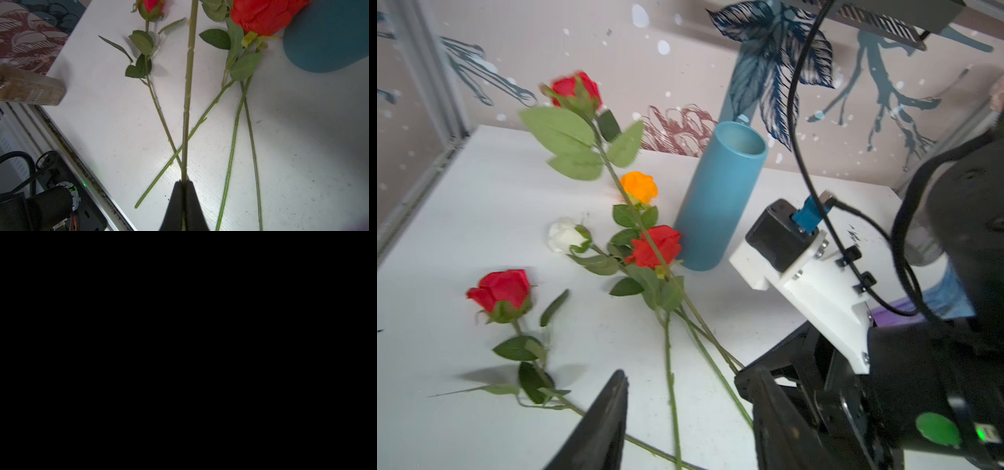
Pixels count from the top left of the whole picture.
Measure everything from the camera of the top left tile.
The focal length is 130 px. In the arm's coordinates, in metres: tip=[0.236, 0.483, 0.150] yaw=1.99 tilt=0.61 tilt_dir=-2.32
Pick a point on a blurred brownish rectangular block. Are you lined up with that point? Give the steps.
Blurred brownish rectangular block: pixel (31, 88)
Going straight down, the gripper lands at: (203, 151)
Error right in the image ≈ -0.315 m
Error up in the image ≈ 0.110 m
Image right, in the arm's axes = (cos(yaw), sin(yaw)) = (cos(1.99), sin(1.99)) = (-0.407, 0.913)
Image up, in the arm's axes = (-sin(yaw), cos(yaw)) = (-0.913, -0.407)
Move = error right · image right + error up · image up = -0.315 · (-0.407, 0.913) + 0.110 · (-0.913, -0.407) = (0.028, -0.332) m
Goal = tip + move = (0.236, 0.483) + (0.028, -0.332) = (0.264, 0.151) m
Distance to move = √(0.028² + (-0.332)²) = 0.333 m
Lined up (within 0.02 m)? 0.333 ≥ 0.02, so no
